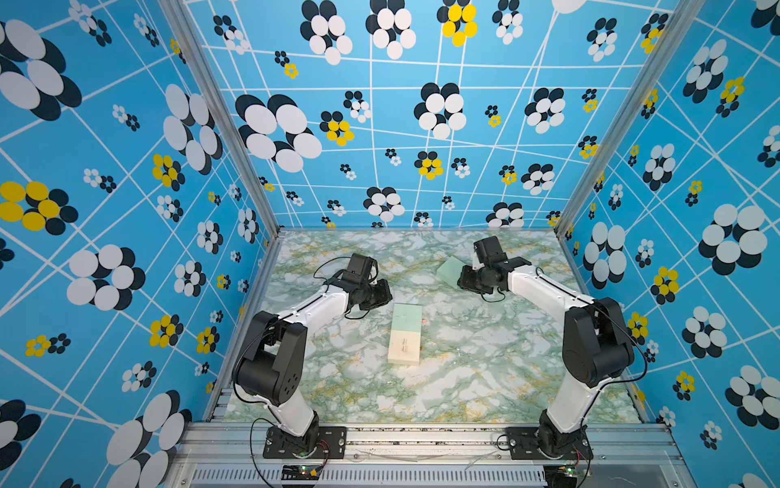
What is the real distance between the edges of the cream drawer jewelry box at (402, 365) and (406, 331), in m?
0.095
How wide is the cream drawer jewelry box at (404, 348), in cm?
10.0
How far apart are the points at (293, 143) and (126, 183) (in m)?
0.490
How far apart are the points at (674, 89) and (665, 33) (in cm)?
13.6
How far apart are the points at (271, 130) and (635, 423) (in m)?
1.333
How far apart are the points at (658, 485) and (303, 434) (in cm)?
84.1
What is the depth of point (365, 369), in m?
0.876
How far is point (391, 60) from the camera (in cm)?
81.2
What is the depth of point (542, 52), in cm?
79.0
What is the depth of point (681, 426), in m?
0.752
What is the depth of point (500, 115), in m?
0.914
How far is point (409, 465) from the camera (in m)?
0.725
